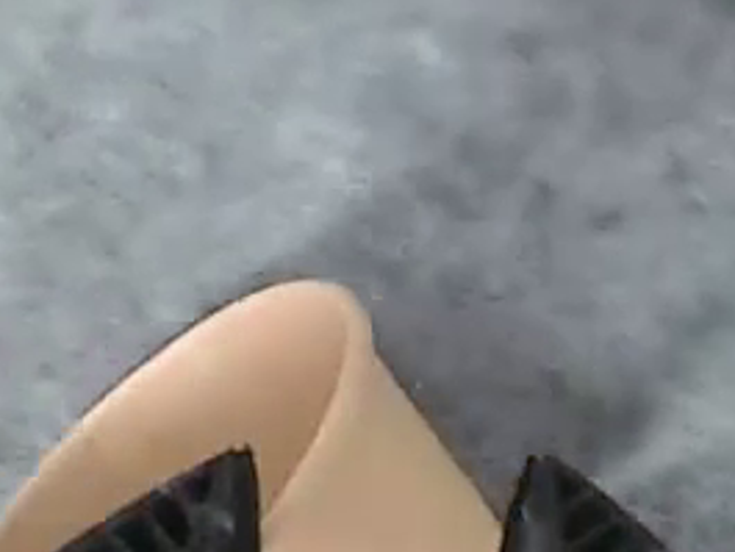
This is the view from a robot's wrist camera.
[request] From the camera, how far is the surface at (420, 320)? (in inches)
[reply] about 7 inches
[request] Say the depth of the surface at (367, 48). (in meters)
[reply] about 0.18 meters
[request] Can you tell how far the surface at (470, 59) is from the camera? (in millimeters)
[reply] about 179 millimeters
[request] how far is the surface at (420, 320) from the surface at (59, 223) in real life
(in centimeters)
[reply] about 6 centimeters
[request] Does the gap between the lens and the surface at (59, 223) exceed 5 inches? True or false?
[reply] true
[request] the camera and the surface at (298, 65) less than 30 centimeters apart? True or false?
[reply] true
